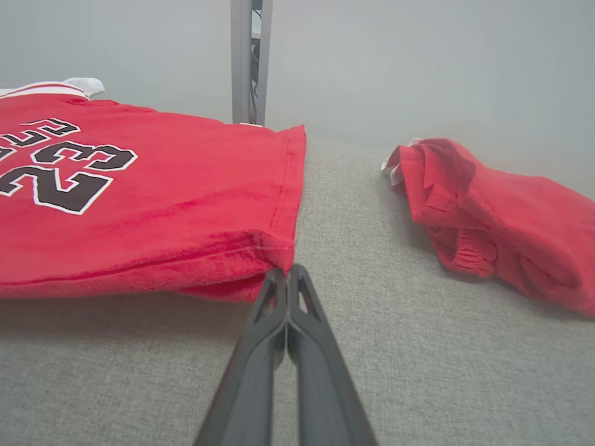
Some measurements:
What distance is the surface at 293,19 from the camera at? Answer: Estimated at 55.0 centimeters.
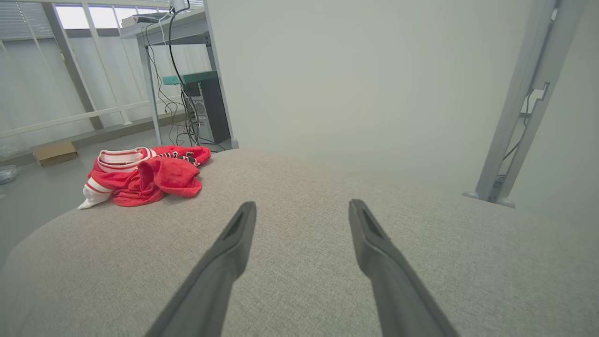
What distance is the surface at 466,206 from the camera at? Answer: Estimated at 30.8 centimeters.
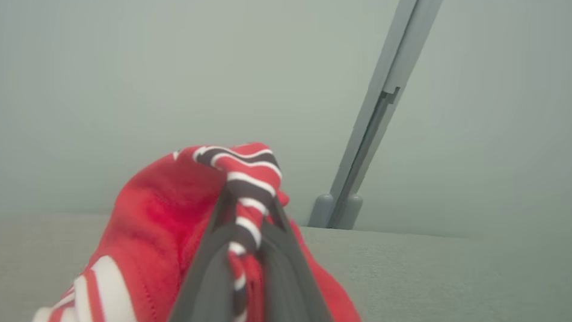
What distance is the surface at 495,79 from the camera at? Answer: Estimated at 60.0 centimeters.
